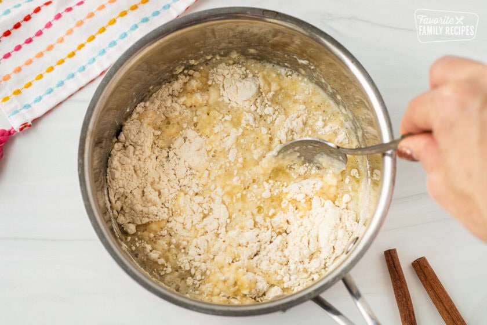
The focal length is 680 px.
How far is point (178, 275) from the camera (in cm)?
49.7
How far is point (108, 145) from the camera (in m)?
0.498
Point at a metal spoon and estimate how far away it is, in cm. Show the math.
Pixel: (329, 151)
Edge pixels: (277, 153), (414, 134)
Apparent size = sqrt((414 - 277)^2 + (153 - 134)^2) = 138 px
Real size: about 10.2 cm
Distance from the camera = focal length * real size / apparent size = 680 * 10.2 / 138 = 50.3 cm
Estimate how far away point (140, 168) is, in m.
0.502
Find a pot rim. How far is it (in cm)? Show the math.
Pixel: (384, 179)
Edge pixels: (196, 309), (289, 16)
Apparent size = sqrt((289 - 196)^2 + (309 - 16)^2) = 307 px
Real size: about 20.2 cm
Distance from the camera = focal length * real size / apparent size = 680 * 20.2 / 307 = 44.7 cm
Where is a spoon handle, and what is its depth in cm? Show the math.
Pixel: (376, 147)
Edge pixels: (341, 151), (429, 132)
Apparent size = sqrt((429 - 341)^2 + (151 - 132)^2) = 90 px
Real size: about 5.8 cm
Distance from the camera = focal length * real size / apparent size = 680 * 5.8 / 90 = 43.8 cm
